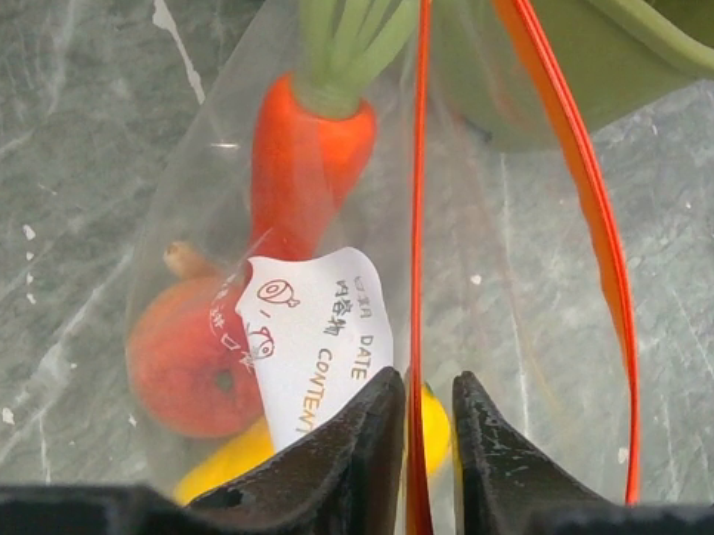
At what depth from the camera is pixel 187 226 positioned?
0.338 m

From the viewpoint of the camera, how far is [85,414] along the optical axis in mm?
304

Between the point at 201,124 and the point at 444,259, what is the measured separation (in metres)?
0.155

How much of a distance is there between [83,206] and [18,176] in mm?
29

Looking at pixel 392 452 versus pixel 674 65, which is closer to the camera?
pixel 392 452

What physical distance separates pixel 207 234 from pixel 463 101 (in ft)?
0.578

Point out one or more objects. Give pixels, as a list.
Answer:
- red-orange round fruit (182,368)
- orange carrot (306,147)

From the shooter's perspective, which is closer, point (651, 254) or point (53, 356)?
point (53, 356)

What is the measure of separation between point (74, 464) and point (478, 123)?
0.295 m

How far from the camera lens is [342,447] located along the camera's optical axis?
95 millimetres

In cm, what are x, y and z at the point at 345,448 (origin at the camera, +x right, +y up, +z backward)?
(-0.2, -2.7, -9.4)

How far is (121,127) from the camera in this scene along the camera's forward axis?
34.2cm

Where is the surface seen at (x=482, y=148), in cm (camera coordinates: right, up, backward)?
(8.5, 7.9, -42.3)

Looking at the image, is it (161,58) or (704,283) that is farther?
(704,283)

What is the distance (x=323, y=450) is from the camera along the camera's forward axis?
0.095m

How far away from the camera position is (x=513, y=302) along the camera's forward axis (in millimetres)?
403

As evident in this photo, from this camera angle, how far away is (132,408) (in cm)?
31.1

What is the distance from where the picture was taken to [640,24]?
26.3cm
